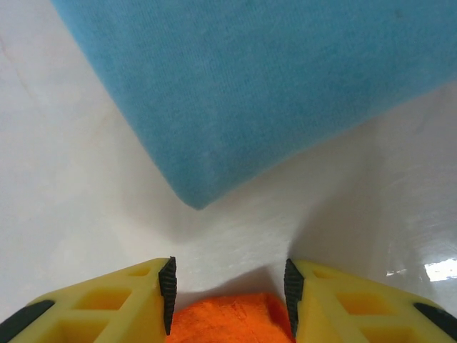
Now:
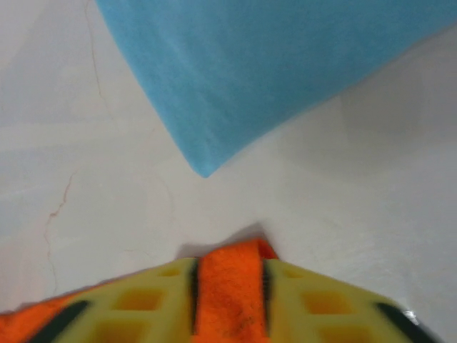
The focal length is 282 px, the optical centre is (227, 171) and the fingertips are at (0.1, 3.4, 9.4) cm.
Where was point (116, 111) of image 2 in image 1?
[33, 80]
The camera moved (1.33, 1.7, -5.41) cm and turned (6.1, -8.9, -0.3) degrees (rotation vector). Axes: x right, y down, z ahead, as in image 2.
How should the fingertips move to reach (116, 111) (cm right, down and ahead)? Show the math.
Same point in image 1: (33, 80)
Lens distortion: small
Without the rotation = (33, 80) rotated by (-6.1, 8.9, 0.3) degrees = (96, 118)
Disparity in x = 96 − 116 = -20 px
Pixels from centre = 96 − 227 = -131 px
Depth = (focal length × move right − pixels from centre × move ahead) / disparity = (282 × 1.33 − (-131) × (-5.41)) / (-20) = (375.06 − 708.71) / (-20) = -333.65 / (-20) = 16.7 cm
Right of the camera = (x − centre x) × depth / focal length = (116 − 227) × 16.7 / 282 = -6.6 cm
Down from the camera = (y − centre y) × depth / focal length = (111 − 171) × 16.7 / 282 = -3.6 cm
From the fingertips = (right, down, depth) − fingertips = (-6.6, -3.6, 16.7) − (0.1, 3.4, 9.4) = (-6.7, -7.0, 7.3) cm
Between the fingers? no
